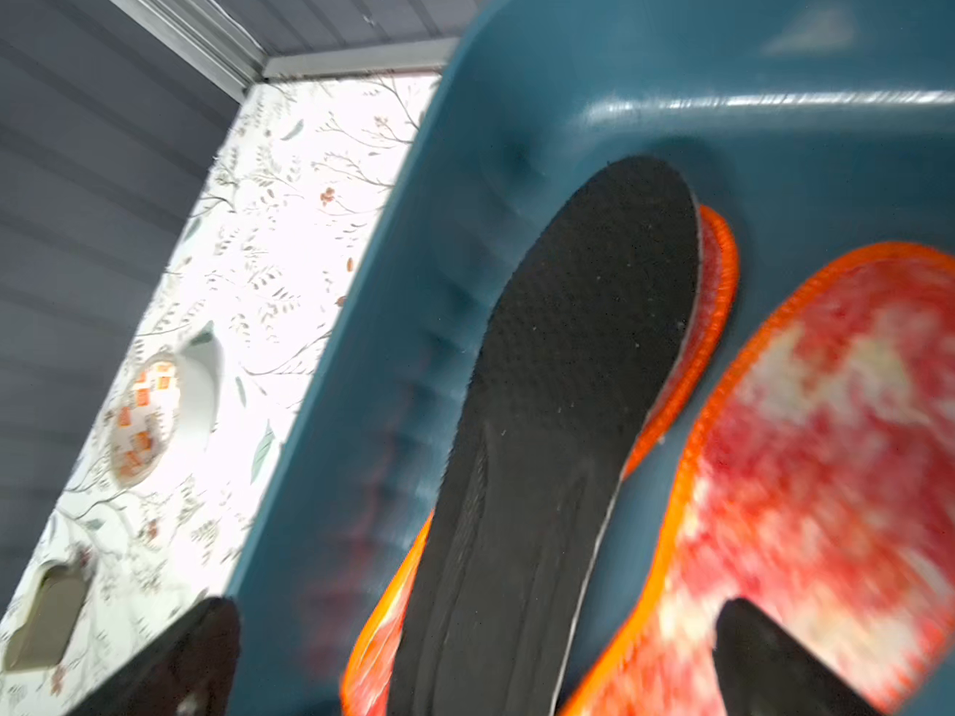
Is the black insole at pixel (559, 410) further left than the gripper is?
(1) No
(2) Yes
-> (1) No
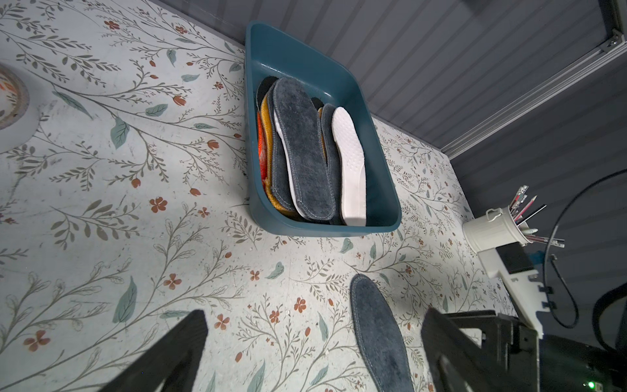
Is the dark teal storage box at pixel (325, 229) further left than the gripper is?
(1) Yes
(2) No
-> (2) No
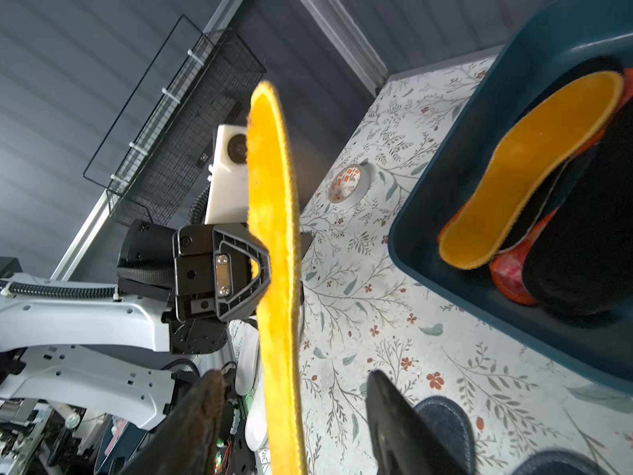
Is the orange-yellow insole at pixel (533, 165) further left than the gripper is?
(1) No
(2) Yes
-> (1) No
